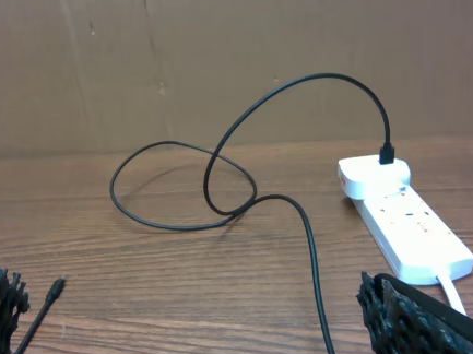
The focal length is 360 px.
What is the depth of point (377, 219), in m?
0.362
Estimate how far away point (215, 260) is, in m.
0.371
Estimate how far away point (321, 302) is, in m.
0.300
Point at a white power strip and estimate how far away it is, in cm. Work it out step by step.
Position in the image: (413, 227)
Endpoints: (356, 157), (460, 300)
Size in the image = sqrt((460 - 356)^2 + (300 - 157)^2) = 177 px
Physical size ≈ 18.0 cm
Depth = focal length * physical size / size in the image = 360 * 18.0 / 177 = 36.6 cm
